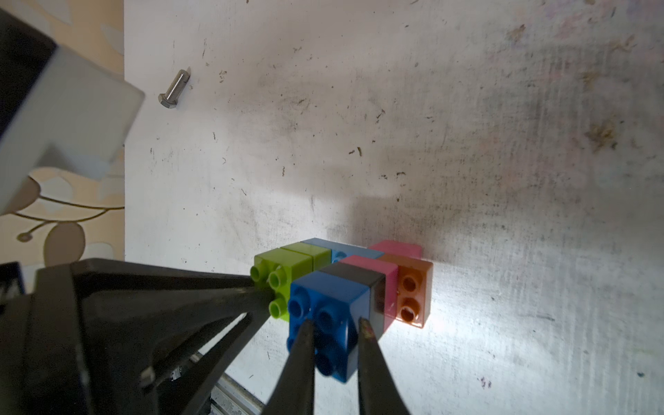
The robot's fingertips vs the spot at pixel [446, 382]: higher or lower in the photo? Higher
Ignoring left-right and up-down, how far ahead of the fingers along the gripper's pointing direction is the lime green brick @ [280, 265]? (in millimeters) 56 mm
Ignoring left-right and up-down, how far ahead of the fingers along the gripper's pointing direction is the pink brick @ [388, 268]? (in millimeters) 39 mm
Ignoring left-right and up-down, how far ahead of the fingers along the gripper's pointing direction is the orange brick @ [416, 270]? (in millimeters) 43 mm
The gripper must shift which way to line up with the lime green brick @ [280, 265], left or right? Left
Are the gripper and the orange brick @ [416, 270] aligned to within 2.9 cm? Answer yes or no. No
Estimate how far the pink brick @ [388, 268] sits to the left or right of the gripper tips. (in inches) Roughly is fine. 1 in right
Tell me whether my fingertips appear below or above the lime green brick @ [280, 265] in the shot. Below
